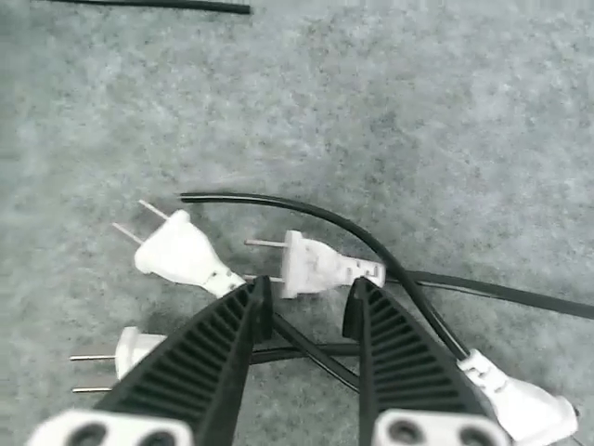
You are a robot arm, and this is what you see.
How much distance separates the camera from the plugs at (316, 352), in millimetres? approx. 150 mm
Tell me which of the white two-prong plug at (324, 266) and the point at (488, 200) sits nearer to the lens. the white two-prong plug at (324, 266)
How far do you reckon the plugs at (316, 352) is from the white two-prong plug at (324, 266), in millimetres? approx. 31 mm
Please estimate how far the point at (46, 359) lies from the point at (488, 200). In millimetres, please. approx. 179 mm
From this vantage point, how far off is the point at (298, 265), in millimetres? approx. 149 mm
Between the point at (71, 186) and the point at (294, 204), how far is it, in millimetres? approx. 83 mm
